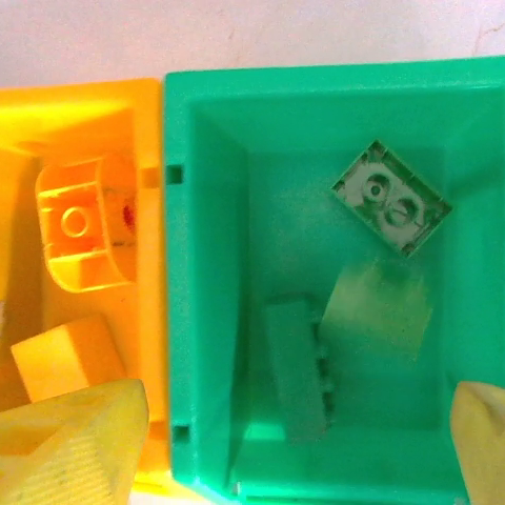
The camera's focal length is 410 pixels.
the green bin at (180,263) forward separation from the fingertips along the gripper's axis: 5 cm
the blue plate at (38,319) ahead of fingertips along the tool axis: blue plate not found
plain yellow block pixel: (65,358)
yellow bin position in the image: (24,116)
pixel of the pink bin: no pink bin in view
